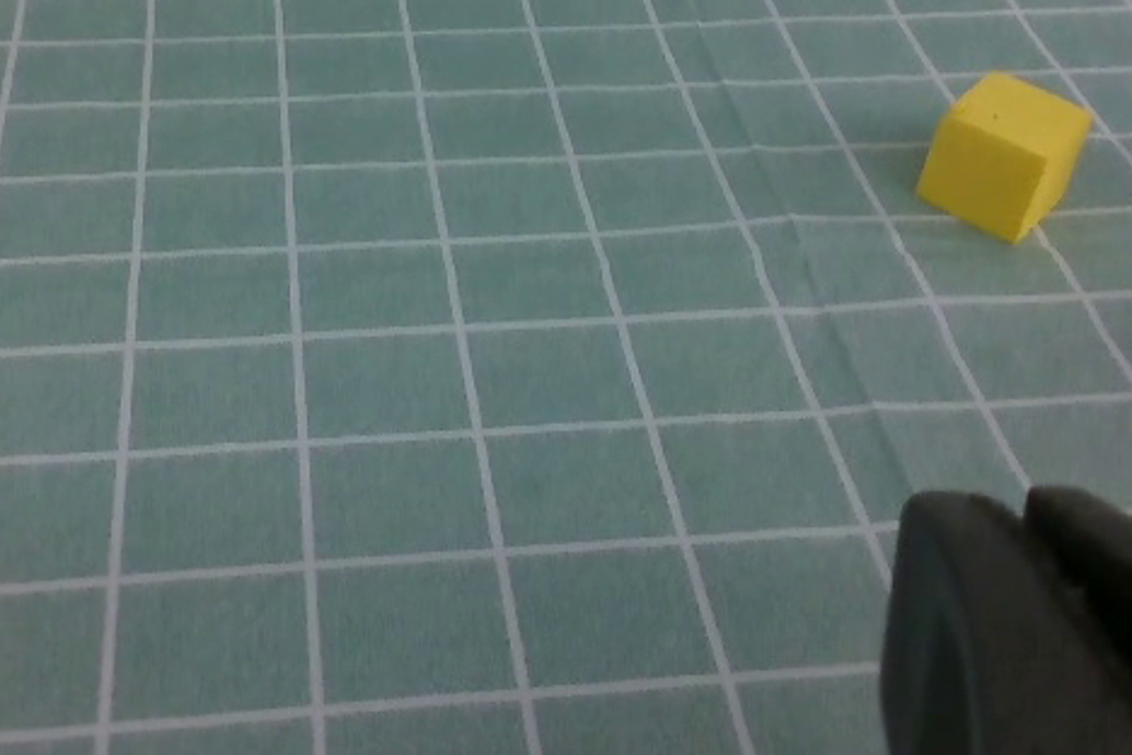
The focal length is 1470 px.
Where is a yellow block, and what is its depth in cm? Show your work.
Pixel: (1009, 139)
Endpoints: (972, 224), (1034, 88)
Size in pixels = sqrt((1034 - 972)**2 + (224 - 88)**2) = 149 px
Actual size ~ 4.8 cm
Depth = focal length * actual size / size in pixels = 1470 * 4.8 / 149 = 47.4 cm
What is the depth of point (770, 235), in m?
0.477
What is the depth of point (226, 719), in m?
0.335
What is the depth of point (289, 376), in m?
0.419
